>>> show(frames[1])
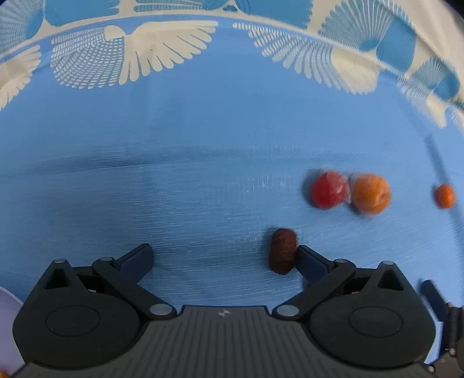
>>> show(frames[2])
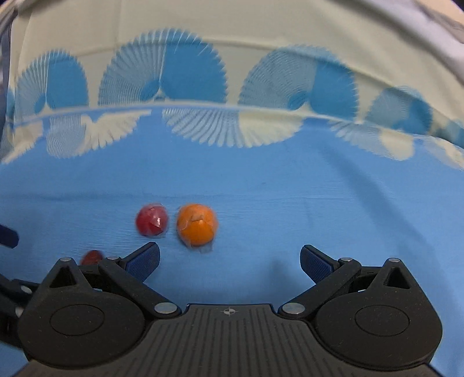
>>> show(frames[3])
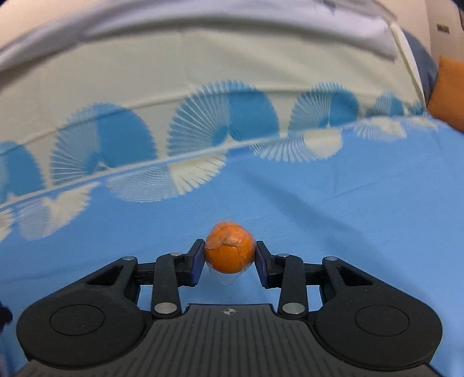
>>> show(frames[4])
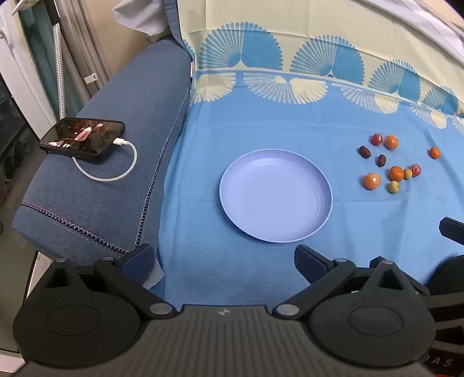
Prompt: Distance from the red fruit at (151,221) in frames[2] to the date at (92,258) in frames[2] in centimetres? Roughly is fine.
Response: 7

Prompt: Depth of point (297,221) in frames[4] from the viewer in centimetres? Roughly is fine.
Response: 34

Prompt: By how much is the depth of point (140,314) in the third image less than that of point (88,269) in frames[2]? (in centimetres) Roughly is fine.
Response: 3

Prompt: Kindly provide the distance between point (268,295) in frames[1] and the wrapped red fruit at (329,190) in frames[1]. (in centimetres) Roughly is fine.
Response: 9

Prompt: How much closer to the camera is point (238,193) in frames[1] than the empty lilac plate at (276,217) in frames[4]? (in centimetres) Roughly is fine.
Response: 19

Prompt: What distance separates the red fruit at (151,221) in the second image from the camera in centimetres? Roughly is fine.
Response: 19

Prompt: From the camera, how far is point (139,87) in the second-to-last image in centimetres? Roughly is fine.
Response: 39

